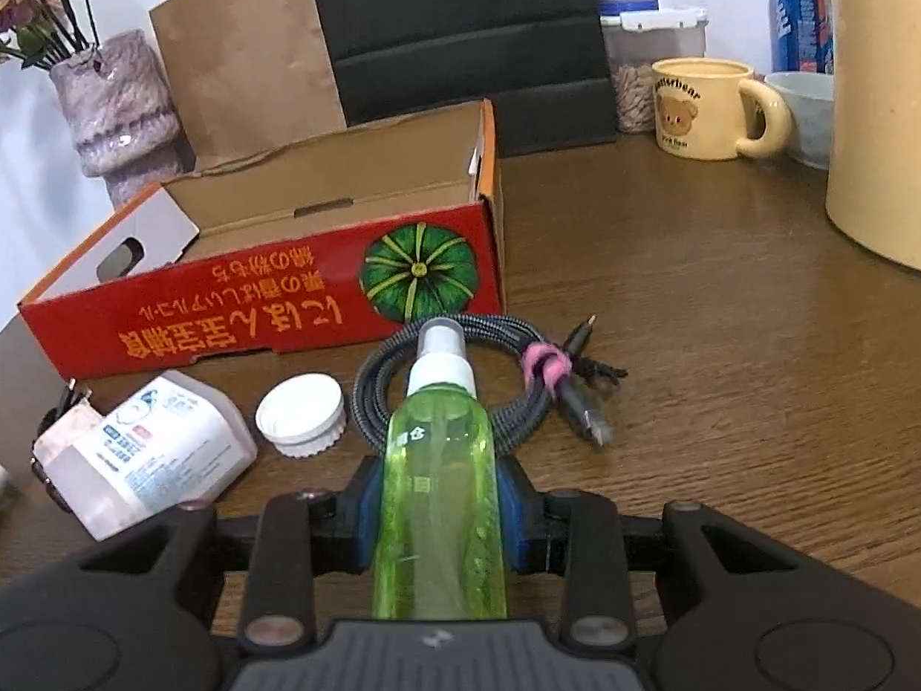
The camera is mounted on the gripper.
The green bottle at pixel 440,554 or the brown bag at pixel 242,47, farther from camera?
brown bag
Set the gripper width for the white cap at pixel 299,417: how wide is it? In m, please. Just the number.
0.040
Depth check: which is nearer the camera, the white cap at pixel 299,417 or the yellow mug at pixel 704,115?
white cap
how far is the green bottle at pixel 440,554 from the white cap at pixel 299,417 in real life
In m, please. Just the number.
0.148
